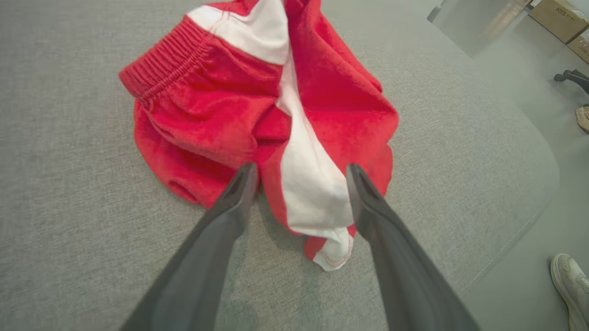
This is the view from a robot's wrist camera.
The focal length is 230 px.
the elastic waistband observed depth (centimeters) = 11.0
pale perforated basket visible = no
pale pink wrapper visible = no
